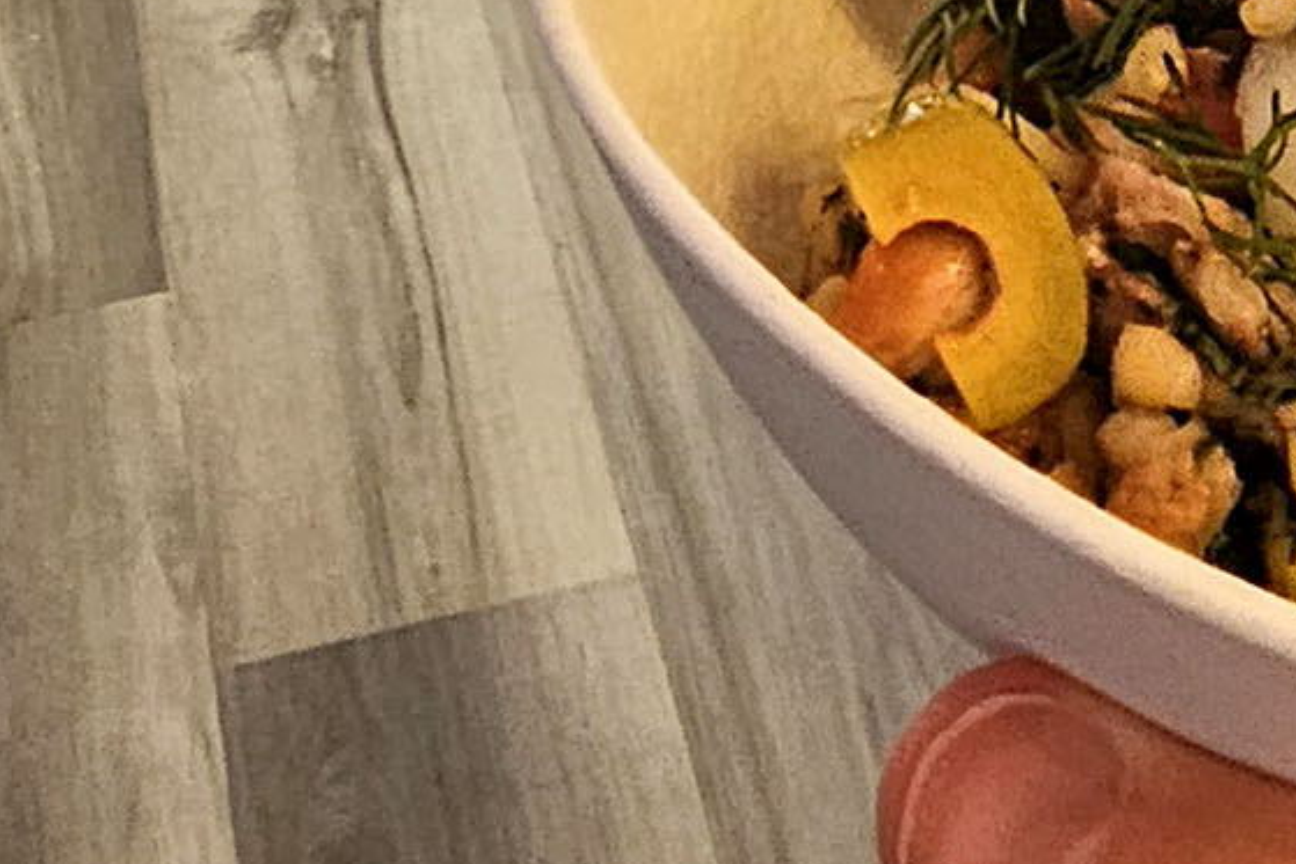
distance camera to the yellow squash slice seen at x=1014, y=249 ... 0.302 metres.
